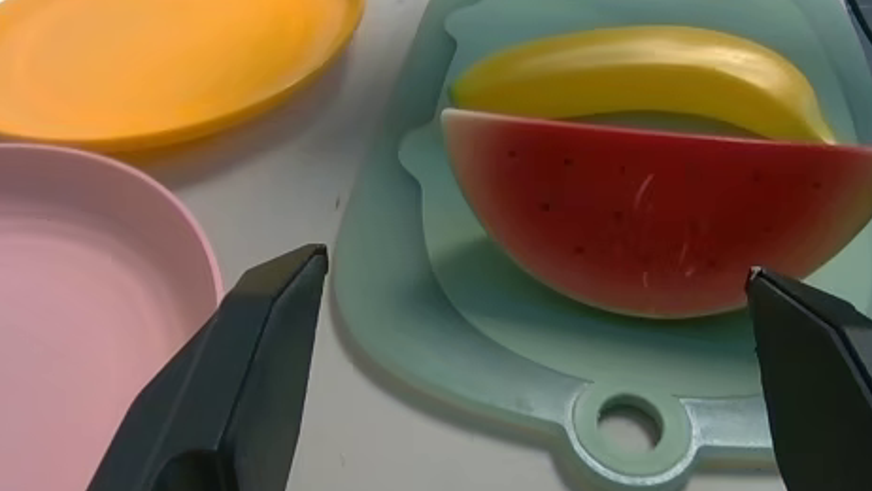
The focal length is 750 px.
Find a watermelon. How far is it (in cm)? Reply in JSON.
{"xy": [648, 223], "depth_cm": 21.5}
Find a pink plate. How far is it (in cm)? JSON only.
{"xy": [40, 274], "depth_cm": 25.4}
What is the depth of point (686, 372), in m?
0.223
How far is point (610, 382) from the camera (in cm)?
22.0
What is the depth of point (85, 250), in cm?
26.0
